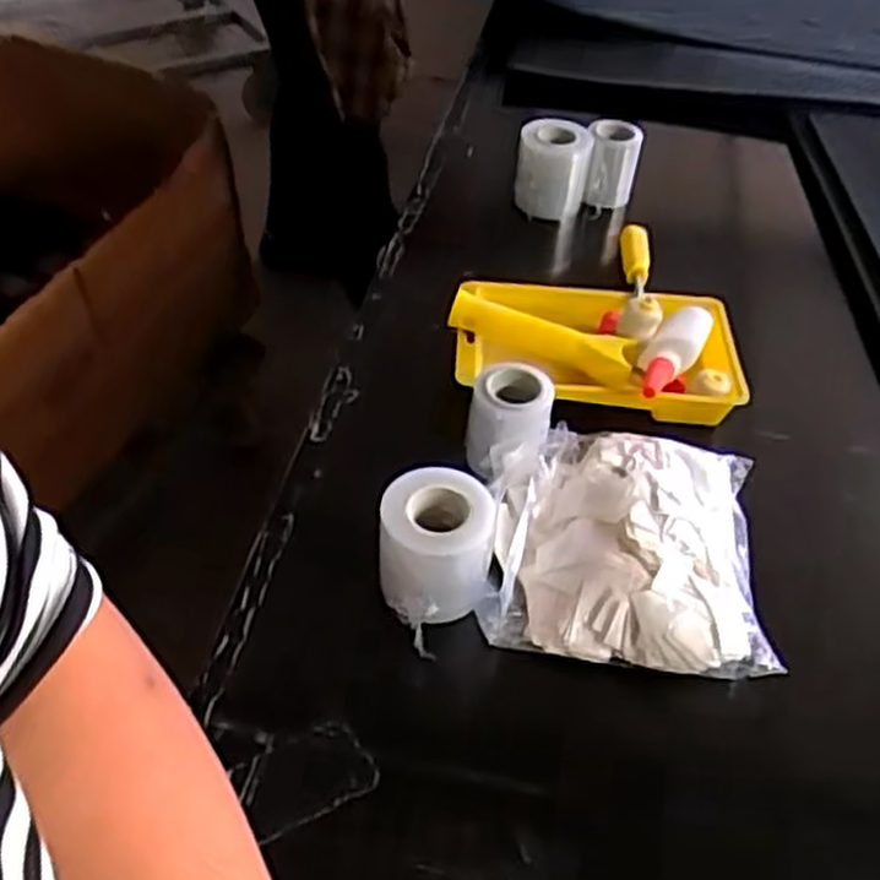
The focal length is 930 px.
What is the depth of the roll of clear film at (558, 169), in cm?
84.4
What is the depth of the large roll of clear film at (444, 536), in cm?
52.6
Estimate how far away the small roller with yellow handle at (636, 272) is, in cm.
72.4
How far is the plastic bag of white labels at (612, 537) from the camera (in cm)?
56.3
